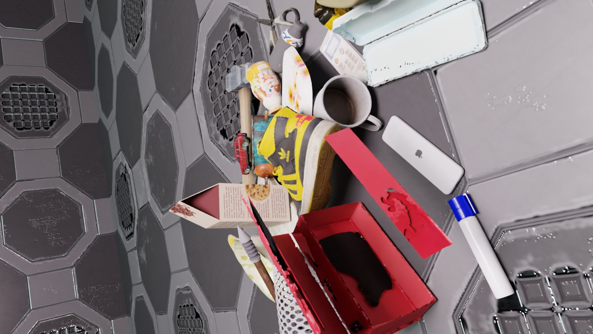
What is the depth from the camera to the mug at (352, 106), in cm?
69.2
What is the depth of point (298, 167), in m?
0.671
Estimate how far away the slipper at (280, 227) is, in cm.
89.7
